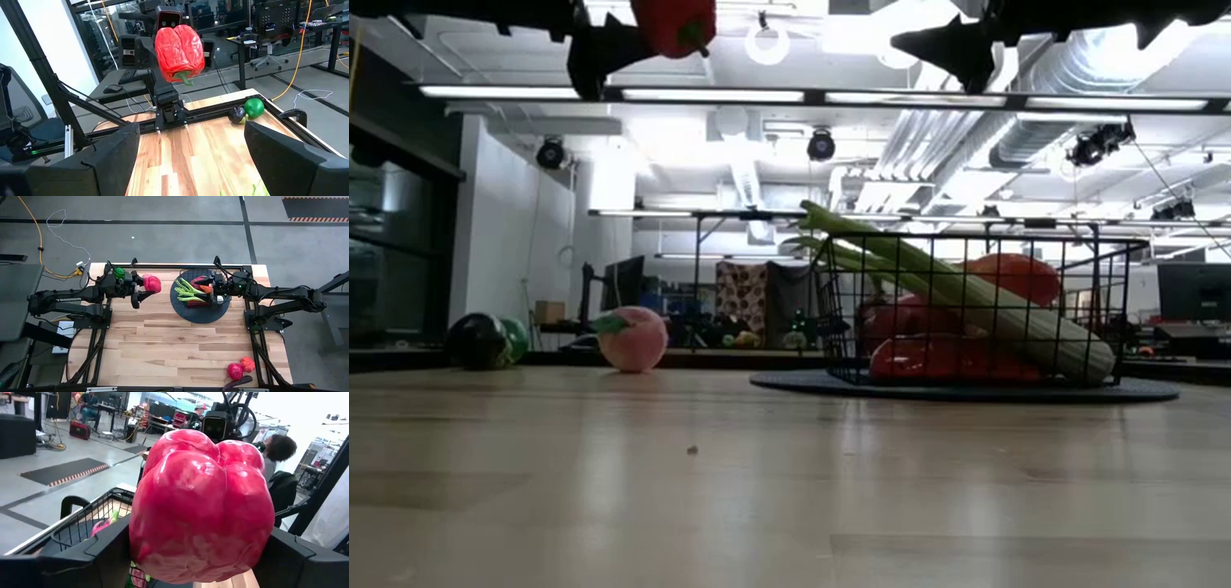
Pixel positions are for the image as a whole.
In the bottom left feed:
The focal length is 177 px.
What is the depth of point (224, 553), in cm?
7.5
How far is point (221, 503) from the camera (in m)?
0.071
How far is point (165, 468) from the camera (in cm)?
7.0
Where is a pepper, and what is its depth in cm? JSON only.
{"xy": [202, 505], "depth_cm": 6.8}
